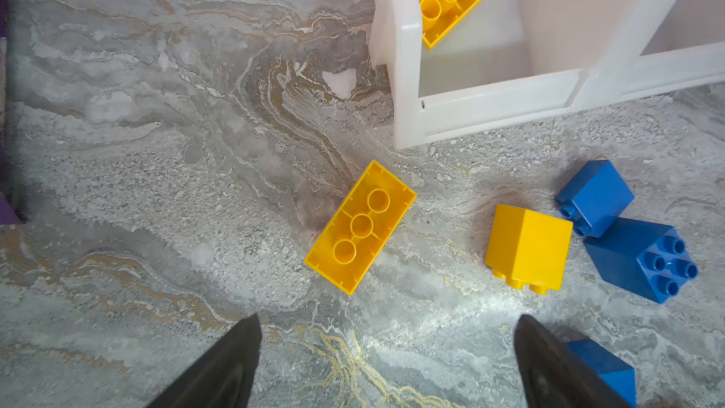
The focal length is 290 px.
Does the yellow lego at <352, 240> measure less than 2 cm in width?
no
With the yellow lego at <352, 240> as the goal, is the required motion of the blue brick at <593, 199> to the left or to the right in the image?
left
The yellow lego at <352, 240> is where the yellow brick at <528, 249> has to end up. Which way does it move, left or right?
left
